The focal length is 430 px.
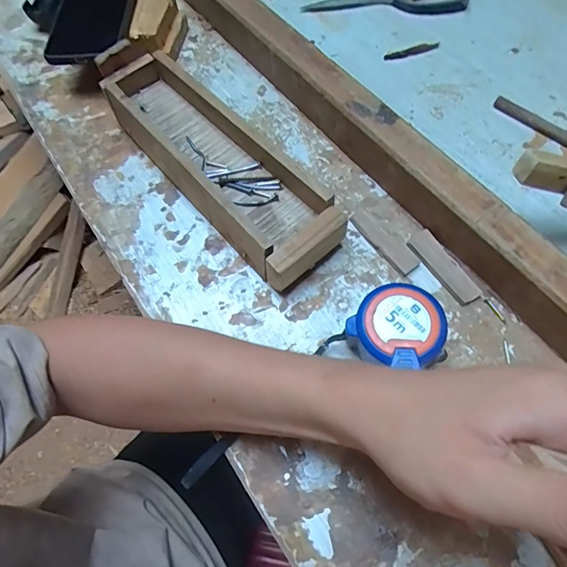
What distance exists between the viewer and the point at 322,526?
273mm

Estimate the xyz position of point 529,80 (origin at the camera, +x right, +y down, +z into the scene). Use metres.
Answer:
(0.259, -0.214, 0.452)

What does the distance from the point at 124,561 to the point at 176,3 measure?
1.937ft

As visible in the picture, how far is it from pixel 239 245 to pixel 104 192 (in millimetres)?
154

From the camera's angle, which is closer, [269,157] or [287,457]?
[287,457]

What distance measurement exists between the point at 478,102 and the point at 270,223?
0.26m

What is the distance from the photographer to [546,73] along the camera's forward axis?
45.6 centimetres

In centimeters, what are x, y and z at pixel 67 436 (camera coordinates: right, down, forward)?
(-56.3, 40.0, 111.8)

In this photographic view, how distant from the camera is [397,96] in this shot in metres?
0.45

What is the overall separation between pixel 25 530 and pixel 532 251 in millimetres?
398

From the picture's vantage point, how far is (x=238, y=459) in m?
0.29

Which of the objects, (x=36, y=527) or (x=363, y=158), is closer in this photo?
(x=36, y=527)

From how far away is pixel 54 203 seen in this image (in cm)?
129.2

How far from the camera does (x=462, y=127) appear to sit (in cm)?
42.2

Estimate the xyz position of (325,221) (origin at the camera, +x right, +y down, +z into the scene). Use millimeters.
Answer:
(32, -47, 325)

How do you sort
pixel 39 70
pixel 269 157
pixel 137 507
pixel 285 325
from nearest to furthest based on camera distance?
pixel 285 325 < pixel 269 157 < pixel 137 507 < pixel 39 70

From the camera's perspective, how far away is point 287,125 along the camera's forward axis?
0.43 m

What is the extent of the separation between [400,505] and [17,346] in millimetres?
264

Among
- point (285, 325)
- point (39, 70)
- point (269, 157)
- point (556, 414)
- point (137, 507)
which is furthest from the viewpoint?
point (39, 70)

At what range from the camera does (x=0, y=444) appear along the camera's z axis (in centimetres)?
24.6

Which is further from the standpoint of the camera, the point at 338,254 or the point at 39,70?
the point at 39,70

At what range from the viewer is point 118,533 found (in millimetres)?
399

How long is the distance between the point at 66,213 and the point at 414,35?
3.780 ft
